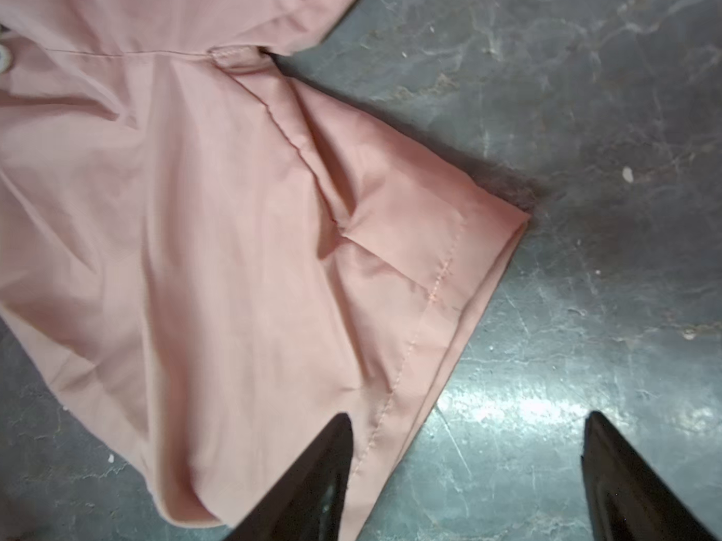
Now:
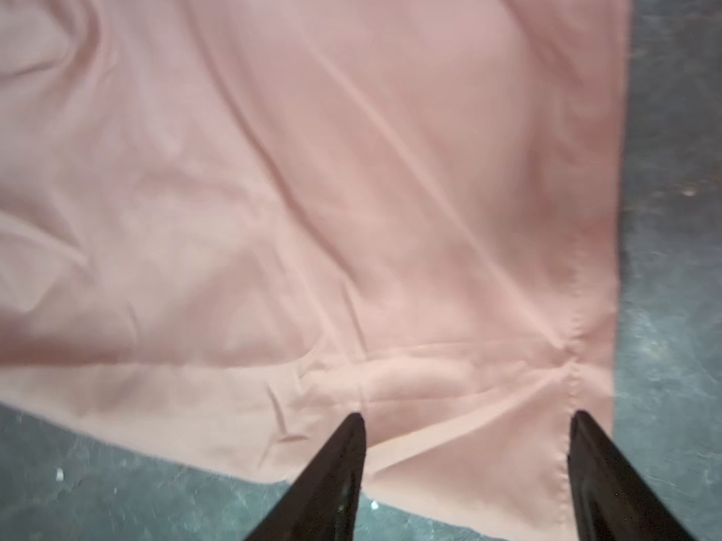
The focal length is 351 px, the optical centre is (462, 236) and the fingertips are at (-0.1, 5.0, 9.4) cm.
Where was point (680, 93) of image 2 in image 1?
[686, 228]
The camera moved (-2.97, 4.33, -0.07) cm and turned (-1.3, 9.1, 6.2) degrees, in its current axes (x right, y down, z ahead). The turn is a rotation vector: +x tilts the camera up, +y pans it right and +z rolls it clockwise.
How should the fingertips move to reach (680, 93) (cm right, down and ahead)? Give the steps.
In image 1: (686, 228)
Lens distortion: small, but non-square pixels can throw off triangulation
Depth ~ 15.2 cm
Right of the camera ~ 9.5 cm
Down from the camera ~ -5.8 cm
From the fingertips = (right, down, depth) - fingertips = (9.5, -5.8, 15.2) - (-0.1, 5.0, 9.4) = (9.6, -10.8, 5.8) cm
Between the fingers? no
